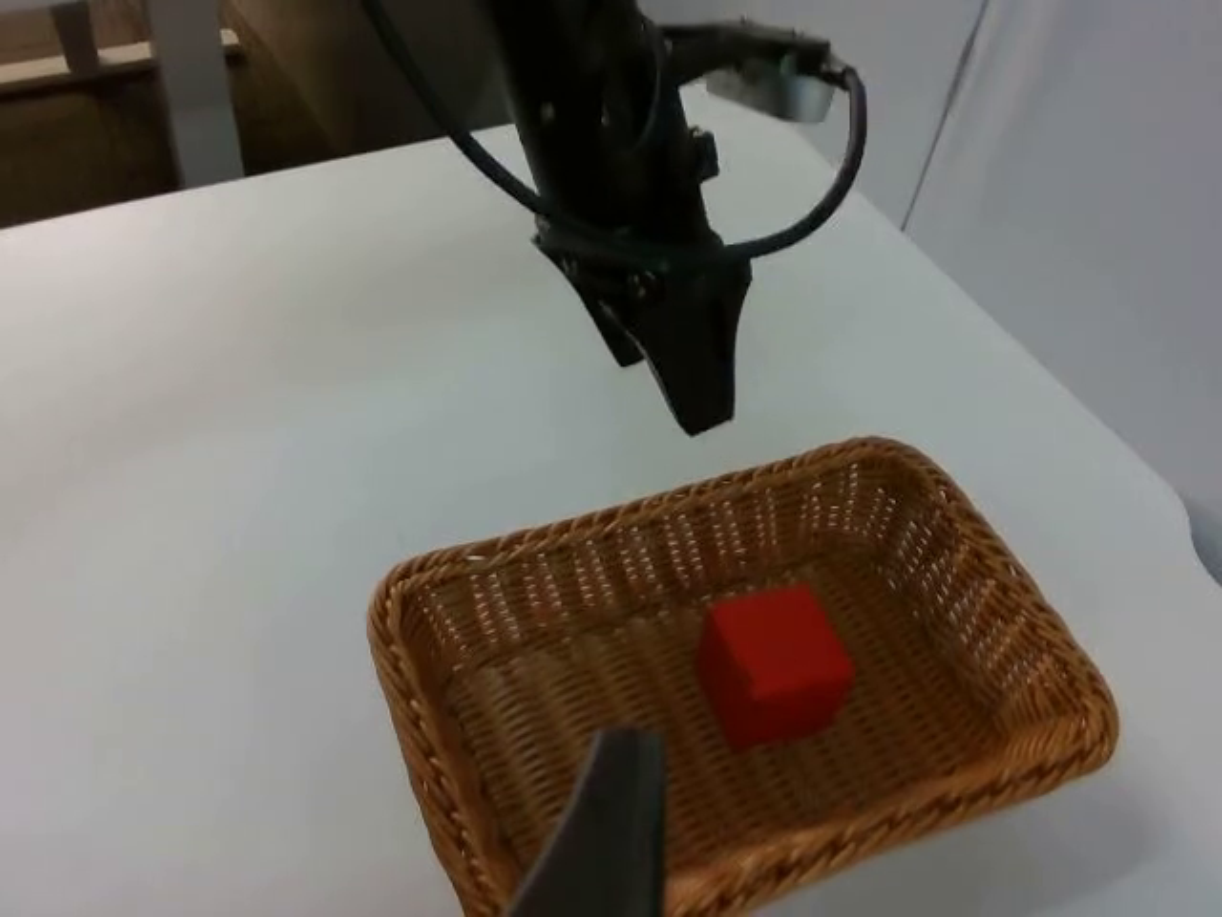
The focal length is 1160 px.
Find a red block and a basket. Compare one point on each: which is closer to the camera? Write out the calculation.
Red block: pixel (774, 667), depth ≈ 49.5 cm
Basket: pixel (537, 639), depth ≈ 55.0 cm
Comparison: 49.5 < 55.0
Closer: red block
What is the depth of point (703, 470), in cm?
65.7
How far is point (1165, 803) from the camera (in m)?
0.555
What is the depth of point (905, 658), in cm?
57.3
